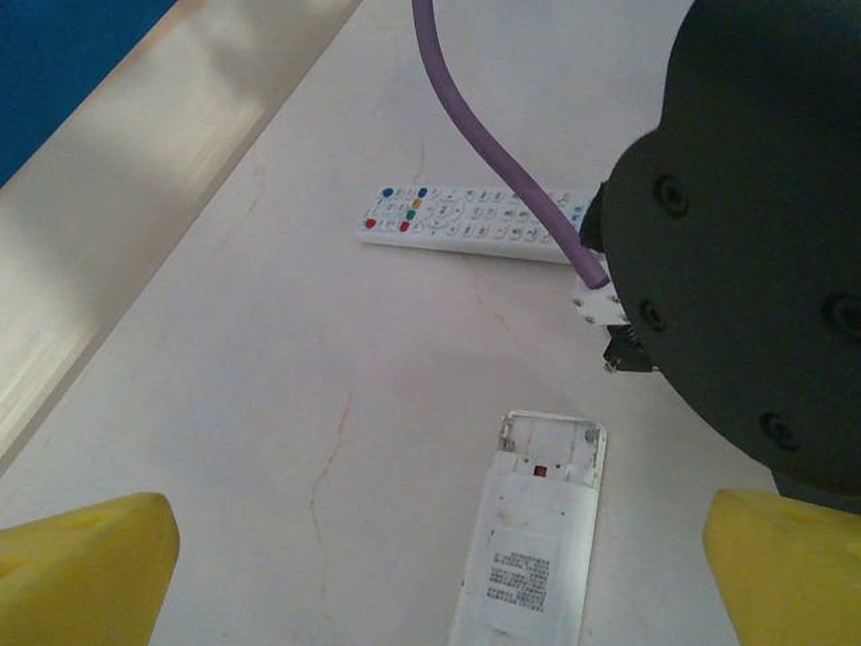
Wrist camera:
Query: How far is the long white remote @ (444, 218) from the end effector fingertips (inches)?
Result: 11.4 inches
